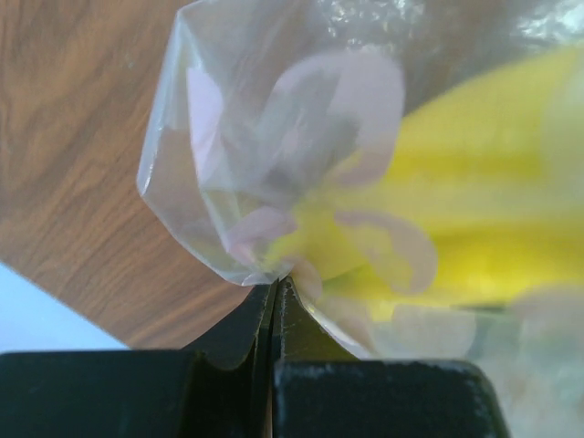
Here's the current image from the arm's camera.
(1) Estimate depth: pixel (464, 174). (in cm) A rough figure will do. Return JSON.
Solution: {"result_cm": 13}
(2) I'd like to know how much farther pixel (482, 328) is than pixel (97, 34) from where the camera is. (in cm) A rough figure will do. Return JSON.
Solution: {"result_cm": 4}
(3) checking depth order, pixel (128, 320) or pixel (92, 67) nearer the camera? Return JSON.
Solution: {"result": "pixel (92, 67)"}
